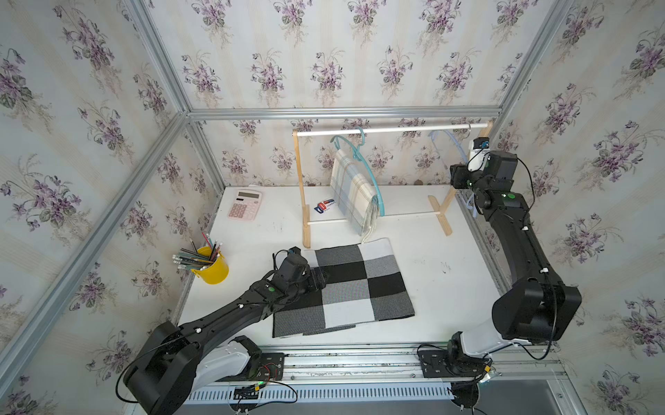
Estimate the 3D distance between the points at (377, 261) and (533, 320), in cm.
55.6
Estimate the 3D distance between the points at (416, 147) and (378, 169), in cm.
19.8
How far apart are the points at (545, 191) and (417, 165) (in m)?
0.506
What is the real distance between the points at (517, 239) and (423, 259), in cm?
49.7
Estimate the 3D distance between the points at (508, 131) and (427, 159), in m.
0.318
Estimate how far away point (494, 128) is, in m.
1.014
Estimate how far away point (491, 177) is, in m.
0.612
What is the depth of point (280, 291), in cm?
64.0
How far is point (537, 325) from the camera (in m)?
0.450
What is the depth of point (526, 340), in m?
0.488
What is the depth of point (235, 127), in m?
1.043
